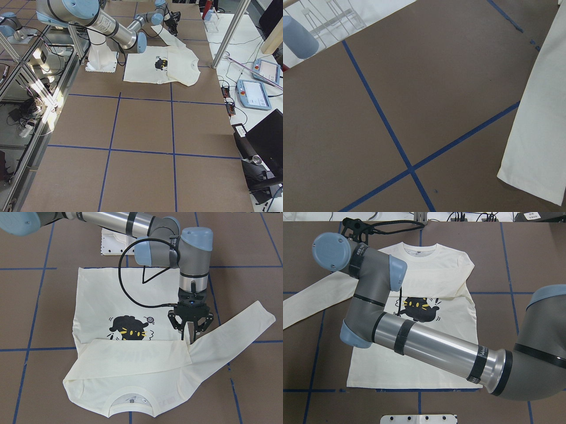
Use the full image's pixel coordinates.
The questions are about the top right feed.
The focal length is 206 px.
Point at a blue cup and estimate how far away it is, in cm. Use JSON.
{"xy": [298, 36], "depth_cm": 58.1}
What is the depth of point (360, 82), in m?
0.517
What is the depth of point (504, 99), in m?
0.458
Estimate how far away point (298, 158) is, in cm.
46.4
